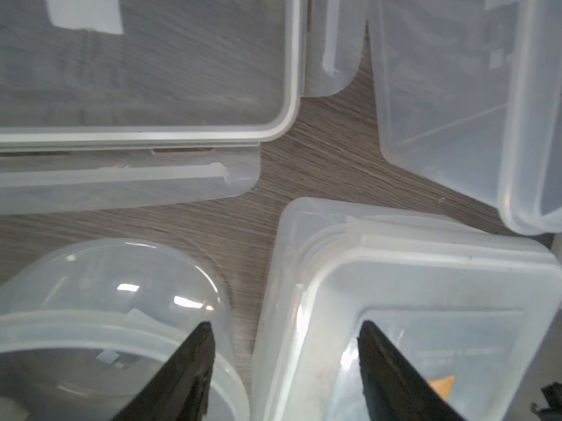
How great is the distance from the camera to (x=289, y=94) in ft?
0.444

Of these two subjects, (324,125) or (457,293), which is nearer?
(457,293)

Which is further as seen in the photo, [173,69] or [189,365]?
[173,69]

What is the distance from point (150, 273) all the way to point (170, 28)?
13.9cm

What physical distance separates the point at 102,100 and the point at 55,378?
0.194m

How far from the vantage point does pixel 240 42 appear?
0.402 ft

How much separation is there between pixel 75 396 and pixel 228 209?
18.5cm

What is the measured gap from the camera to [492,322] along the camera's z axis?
0.465ft

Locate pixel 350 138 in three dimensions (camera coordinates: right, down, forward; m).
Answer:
(0.048, -0.047, 0.161)

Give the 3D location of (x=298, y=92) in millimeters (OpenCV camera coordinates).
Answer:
(10, -65, 136)

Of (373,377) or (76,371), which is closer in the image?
(373,377)

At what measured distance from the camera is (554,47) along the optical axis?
66 mm

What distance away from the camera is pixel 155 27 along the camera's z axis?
0.111 meters

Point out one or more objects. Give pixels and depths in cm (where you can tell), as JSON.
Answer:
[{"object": "round box", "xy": [84, 292]}, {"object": "square box", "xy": [431, 292]}, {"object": "loose rectangular lid", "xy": [113, 72], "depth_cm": 11.3}]

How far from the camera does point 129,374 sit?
7.51 inches

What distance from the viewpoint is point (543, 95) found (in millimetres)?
72

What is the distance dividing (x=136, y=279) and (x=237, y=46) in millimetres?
152

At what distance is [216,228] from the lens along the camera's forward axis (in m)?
0.164
